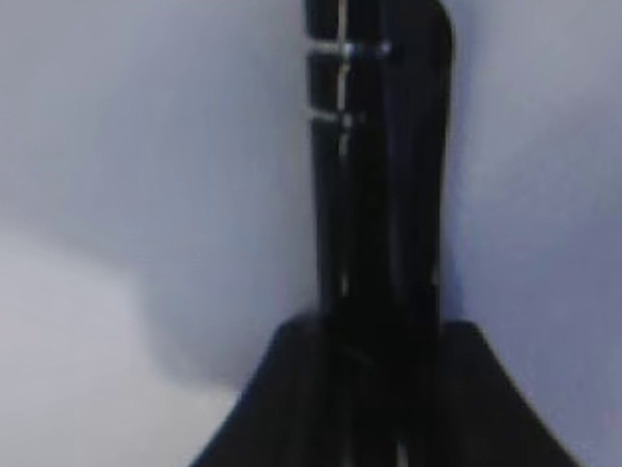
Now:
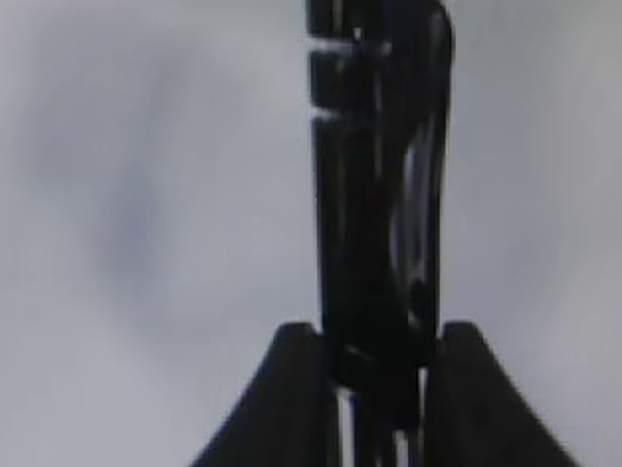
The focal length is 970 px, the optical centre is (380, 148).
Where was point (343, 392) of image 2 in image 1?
moved
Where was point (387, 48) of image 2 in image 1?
moved
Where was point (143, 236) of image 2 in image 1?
out of view
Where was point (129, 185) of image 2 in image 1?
out of view
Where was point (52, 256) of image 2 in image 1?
out of view
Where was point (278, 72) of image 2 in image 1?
out of view
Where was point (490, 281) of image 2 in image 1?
out of view
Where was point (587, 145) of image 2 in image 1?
out of view
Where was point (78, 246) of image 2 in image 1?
out of view
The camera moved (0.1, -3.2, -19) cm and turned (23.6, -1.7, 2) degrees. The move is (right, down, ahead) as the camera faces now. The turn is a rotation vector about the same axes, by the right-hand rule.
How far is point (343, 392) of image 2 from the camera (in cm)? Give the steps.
Match in image 1: it moved, so can't triangulate
Depth ≈ 10.7 cm
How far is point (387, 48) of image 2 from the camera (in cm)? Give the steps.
Match in image 1: it moved, so can't triangulate
Depth ≈ 9.7 cm
